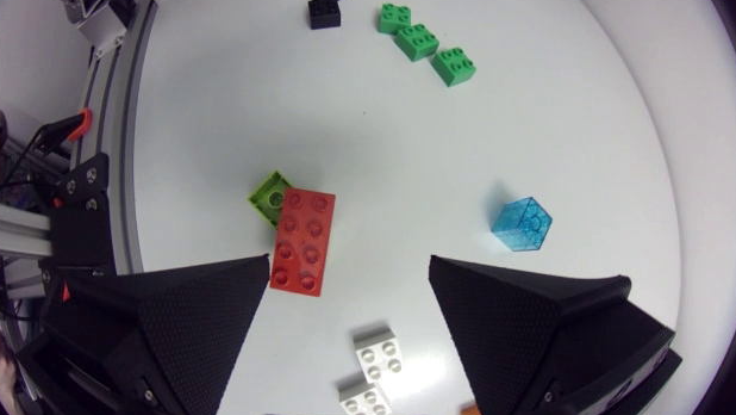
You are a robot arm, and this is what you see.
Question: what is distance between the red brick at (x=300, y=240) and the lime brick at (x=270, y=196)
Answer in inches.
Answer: My estimate is 2.0 inches.

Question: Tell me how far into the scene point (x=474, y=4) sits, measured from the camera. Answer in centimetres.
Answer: Roughly 27.3 centimetres.

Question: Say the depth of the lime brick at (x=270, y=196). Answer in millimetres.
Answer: I'd estimate 186 millimetres.

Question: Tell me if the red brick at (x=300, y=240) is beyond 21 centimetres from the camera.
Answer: no

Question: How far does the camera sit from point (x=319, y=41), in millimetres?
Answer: The depth is 235 millimetres.

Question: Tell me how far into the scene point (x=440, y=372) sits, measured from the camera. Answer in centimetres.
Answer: Close to 19.8 centimetres.

